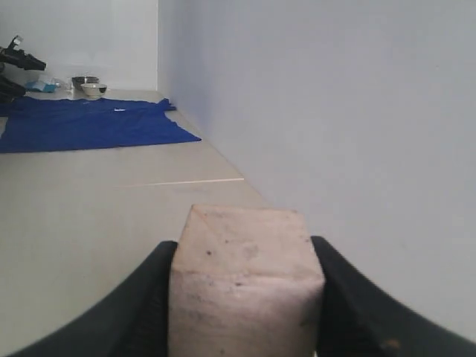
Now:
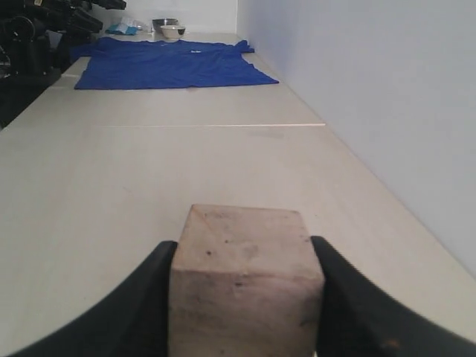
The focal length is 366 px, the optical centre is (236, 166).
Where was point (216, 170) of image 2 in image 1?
[148, 228]
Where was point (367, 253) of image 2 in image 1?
hidden
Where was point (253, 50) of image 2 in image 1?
[175, 108]
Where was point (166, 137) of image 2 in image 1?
[96, 198]
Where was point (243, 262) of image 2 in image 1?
moved
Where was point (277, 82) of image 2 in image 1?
[200, 139]
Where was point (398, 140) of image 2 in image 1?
[301, 193]
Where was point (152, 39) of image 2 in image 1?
[72, 96]
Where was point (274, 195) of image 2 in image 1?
hidden
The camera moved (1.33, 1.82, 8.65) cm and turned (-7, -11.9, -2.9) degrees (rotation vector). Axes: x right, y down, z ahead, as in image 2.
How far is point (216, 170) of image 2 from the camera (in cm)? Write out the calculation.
In image 1: (148, 228)
Lens distortion: small
Corrected for the turn = (148, 228) rotated by (7, 11.9, 2.9) degrees = (225, 179)
Shift in x = 225 - 216 = 9 px, too small to triangulate
Depth ≈ 64.0 cm
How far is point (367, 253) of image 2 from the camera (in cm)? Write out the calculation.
In image 1: hidden, so can't triangulate
Depth ≈ 47.0 cm
